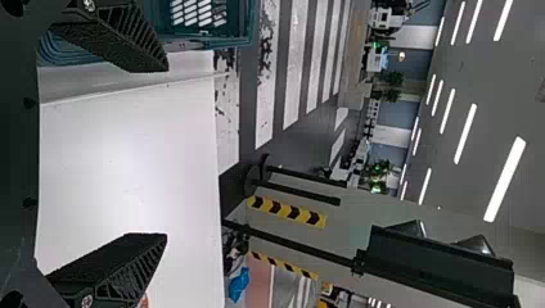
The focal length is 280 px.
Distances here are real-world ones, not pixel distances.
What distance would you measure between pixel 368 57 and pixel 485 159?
4974 mm

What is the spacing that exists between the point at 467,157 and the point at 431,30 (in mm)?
10060

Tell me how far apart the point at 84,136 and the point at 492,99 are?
18.765ft

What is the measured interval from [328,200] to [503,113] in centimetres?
344.0

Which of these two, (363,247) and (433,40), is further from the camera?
(433,40)

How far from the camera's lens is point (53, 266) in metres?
0.370

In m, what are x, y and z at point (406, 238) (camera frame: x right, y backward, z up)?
(0.780, -1.612, -0.498)

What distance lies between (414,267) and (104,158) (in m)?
1.699

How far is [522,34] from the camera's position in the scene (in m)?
3.963

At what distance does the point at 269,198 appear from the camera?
2813mm

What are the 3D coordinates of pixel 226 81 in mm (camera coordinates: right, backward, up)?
(-334, -2035, 521)

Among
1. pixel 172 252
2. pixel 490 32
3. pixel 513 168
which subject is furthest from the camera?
pixel 490 32

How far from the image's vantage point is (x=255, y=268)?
320.0 cm

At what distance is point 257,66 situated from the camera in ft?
7.950

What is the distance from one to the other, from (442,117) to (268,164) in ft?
22.766

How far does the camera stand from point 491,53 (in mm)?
5019

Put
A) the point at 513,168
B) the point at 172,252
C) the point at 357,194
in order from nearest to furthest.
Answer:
the point at 172,252 < the point at 357,194 < the point at 513,168

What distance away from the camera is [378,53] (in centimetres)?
841.4

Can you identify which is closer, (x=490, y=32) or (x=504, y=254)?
(x=504, y=254)

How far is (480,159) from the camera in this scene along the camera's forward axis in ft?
14.822

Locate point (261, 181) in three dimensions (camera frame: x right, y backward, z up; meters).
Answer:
(-0.106, -2.680, -0.278)

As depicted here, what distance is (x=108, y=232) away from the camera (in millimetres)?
440

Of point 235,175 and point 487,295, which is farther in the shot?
point 235,175
